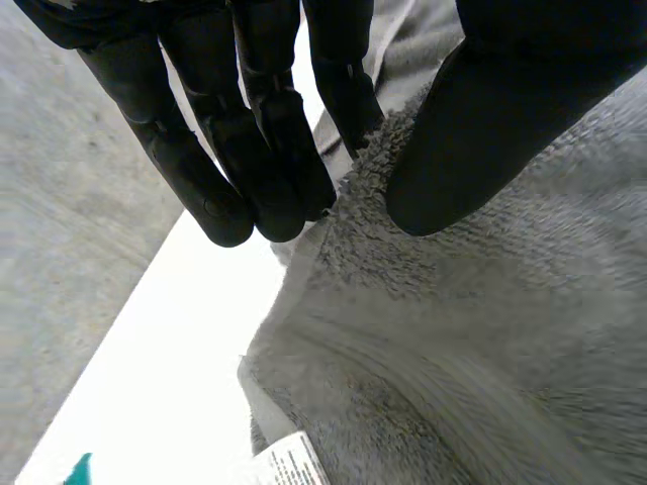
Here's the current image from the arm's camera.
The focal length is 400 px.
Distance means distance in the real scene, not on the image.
pixel (9,283) to pixel (418,16) dist = 52.9 cm.
camera depth of pixel (157,195) = 58.7 cm.
estimated 3D distance, pixel (91,452) to pixel (139,143) = 40.0 cm.
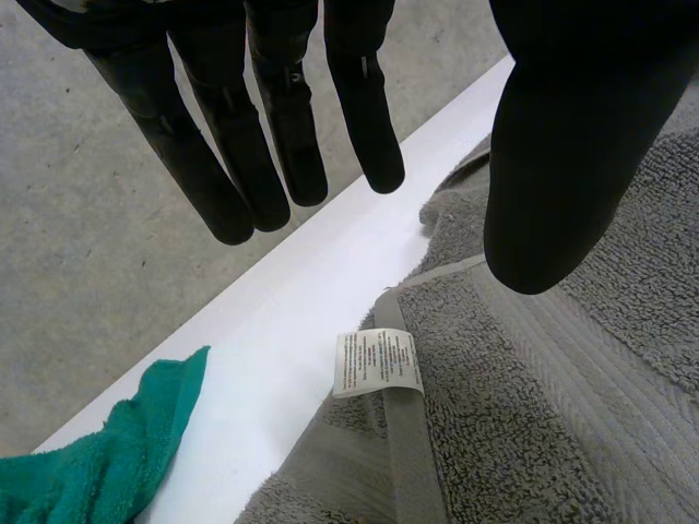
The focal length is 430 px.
pixel (166,316) to pixel (442,18) dist = 67.2 cm.
camera depth of pixel (54,405) = 55.6 cm.
estimated 3D distance, pixel (48,316) to pixel (15,170) = 17.9 cm.
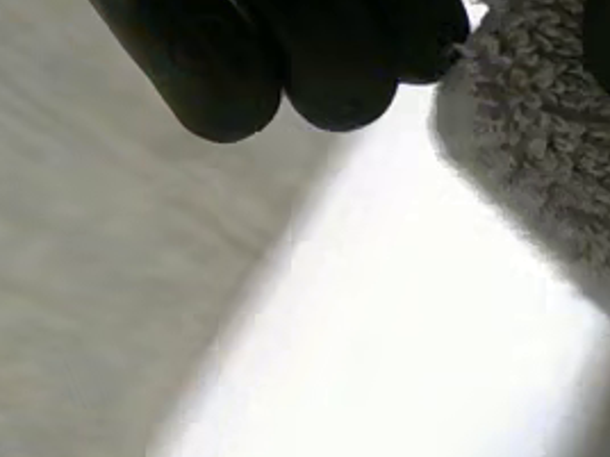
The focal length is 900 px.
pixel (456,323) to pixel (3,96) dist = 33.2 cm.
camera depth of pixel (456,323) = 42.4 cm.
estimated 3D distance, pixel (476,305) to pixel (30,369) = 31.2 cm.
